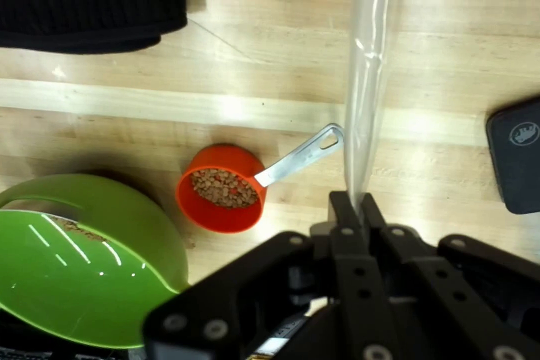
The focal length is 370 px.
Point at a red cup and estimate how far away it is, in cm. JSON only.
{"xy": [228, 158], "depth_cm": 29.0}
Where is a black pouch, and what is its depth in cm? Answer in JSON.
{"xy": [70, 26], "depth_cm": 23.2}
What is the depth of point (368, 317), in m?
0.08
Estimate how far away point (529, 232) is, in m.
0.33
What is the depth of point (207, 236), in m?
0.38
